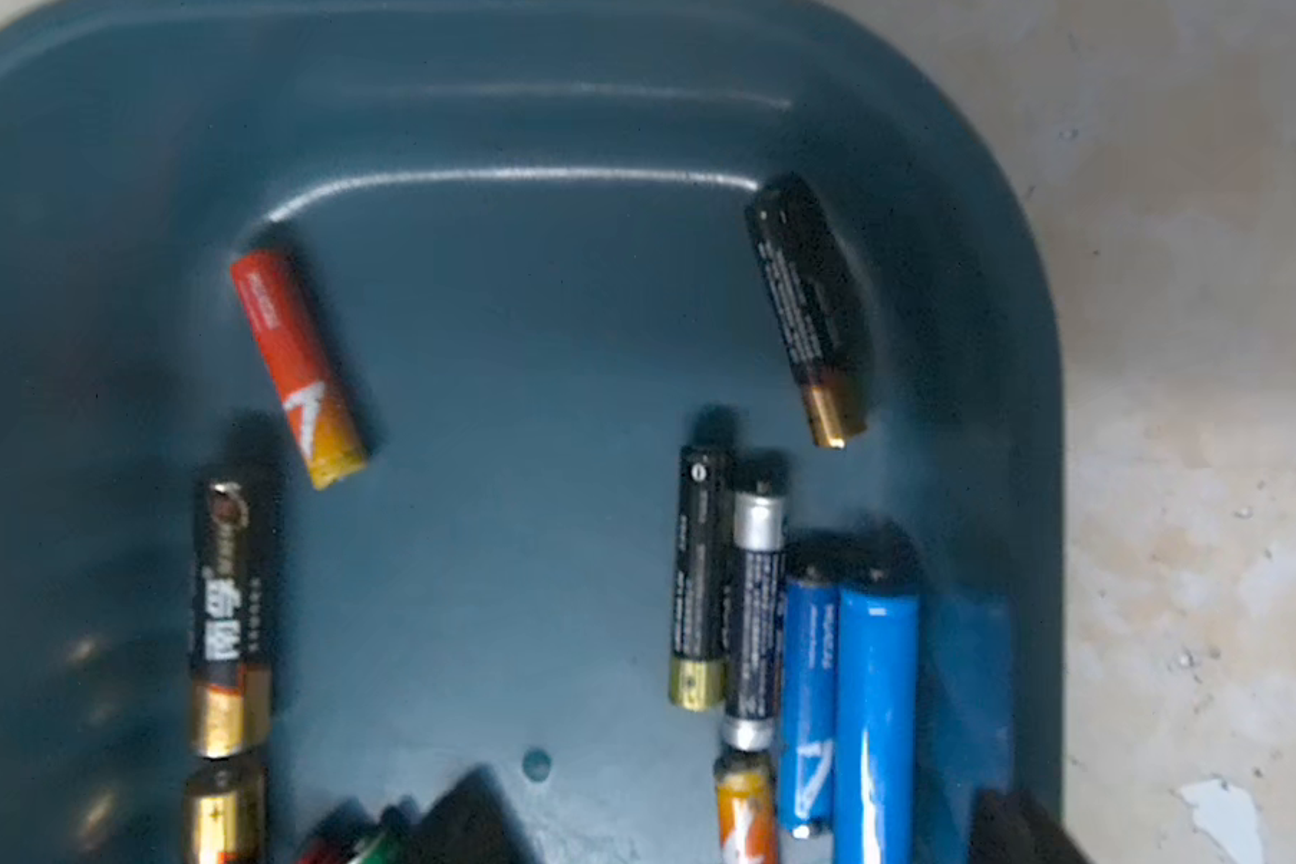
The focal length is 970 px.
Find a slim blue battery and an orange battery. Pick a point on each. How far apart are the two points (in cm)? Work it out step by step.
Slim blue battery: pixel (879, 602), depth ≈ 16.5 cm
Orange battery: pixel (313, 399), depth ≈ 17.6 cm
Offset in the image plane ≈ 10.5 cm
Depth offset = 17.6 − 16.5 = 1.1 cm
Straight-line distance = √(offset in the image plane² + depth offset²) = √(10.5² + 1.1²) = 10.6 cm
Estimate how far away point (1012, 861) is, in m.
0.081
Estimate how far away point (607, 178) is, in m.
0.180
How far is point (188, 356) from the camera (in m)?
0.182
